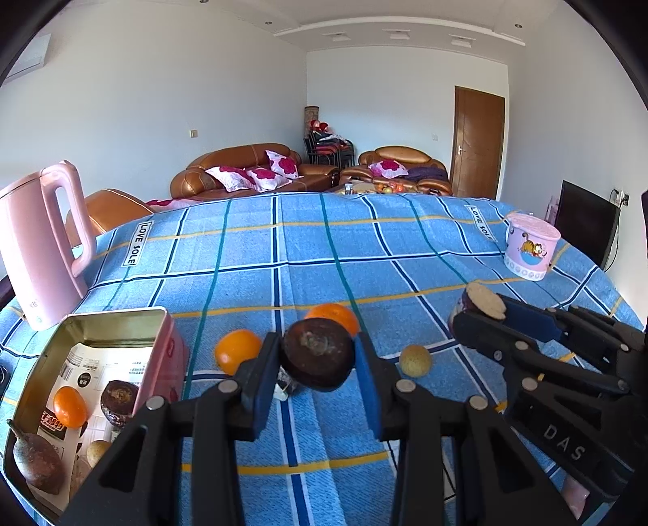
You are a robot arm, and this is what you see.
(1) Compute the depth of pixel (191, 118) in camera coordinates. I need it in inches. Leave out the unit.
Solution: 79.1
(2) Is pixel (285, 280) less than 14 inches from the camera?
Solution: Yes
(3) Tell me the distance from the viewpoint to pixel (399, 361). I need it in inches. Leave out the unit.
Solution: 7.1
